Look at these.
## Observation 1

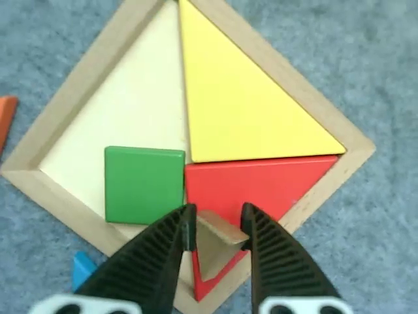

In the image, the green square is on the left.
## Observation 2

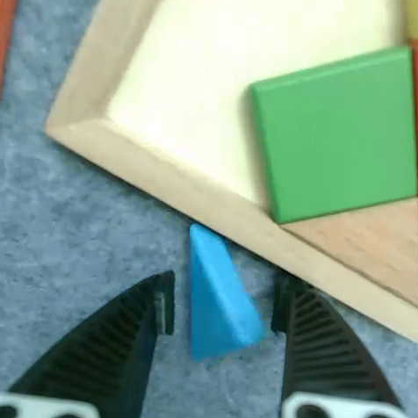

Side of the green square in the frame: right.
